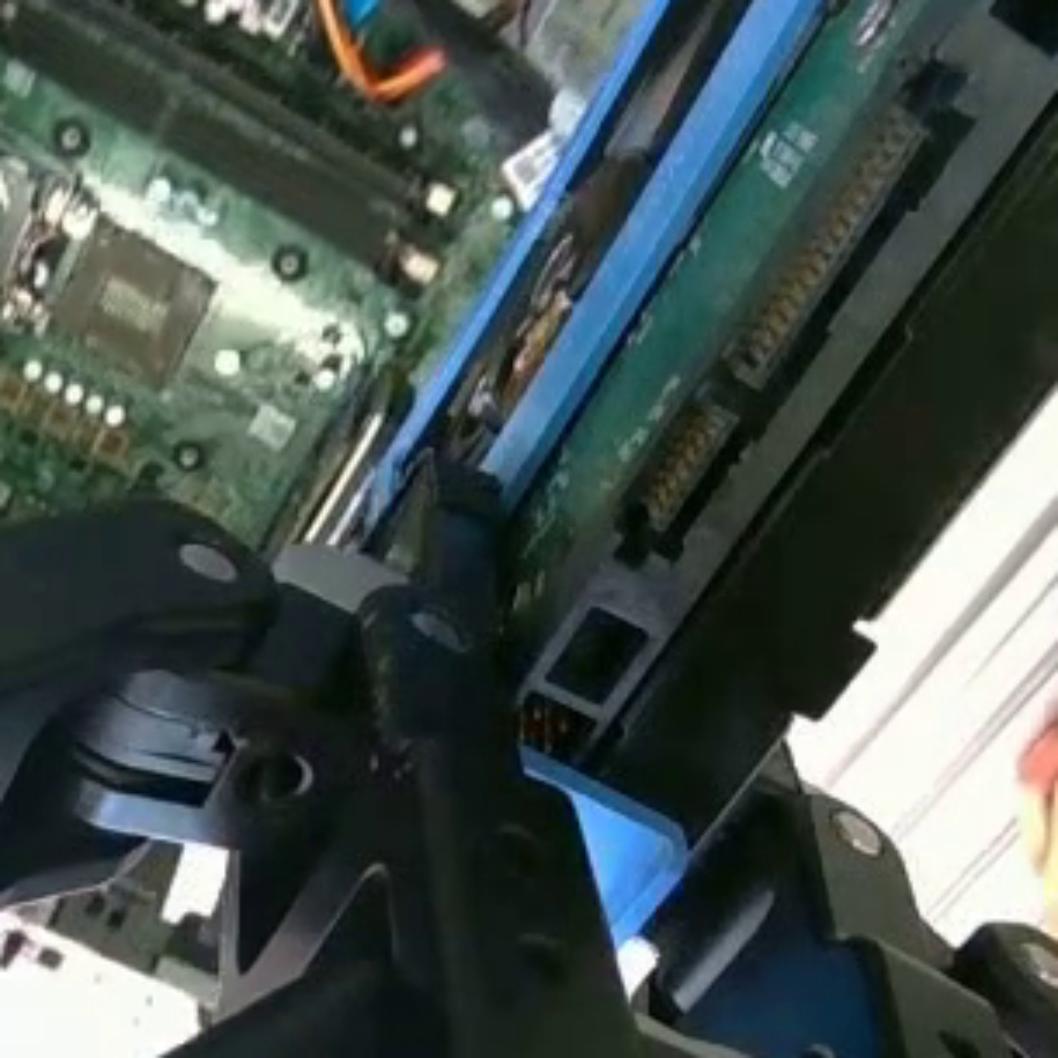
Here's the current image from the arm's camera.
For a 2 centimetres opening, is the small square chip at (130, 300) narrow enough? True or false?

False

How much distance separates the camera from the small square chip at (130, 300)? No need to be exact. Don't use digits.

Forty-four centimetres

